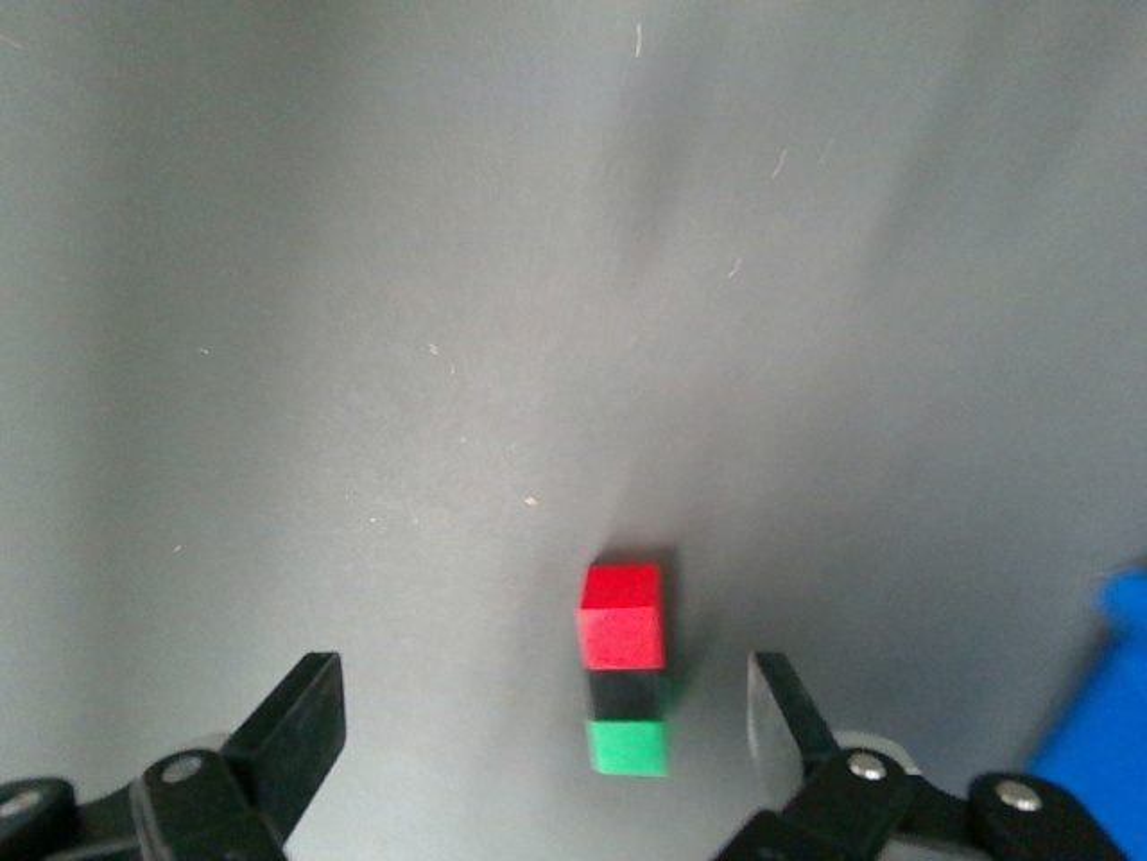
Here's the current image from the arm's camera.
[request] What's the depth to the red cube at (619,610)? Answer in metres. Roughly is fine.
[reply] Around 0.30 m.
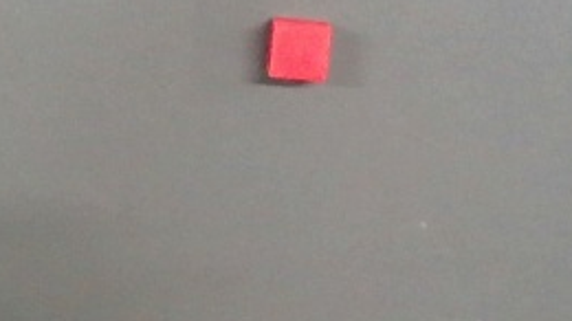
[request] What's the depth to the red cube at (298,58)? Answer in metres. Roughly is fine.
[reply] Around 0.54 m.
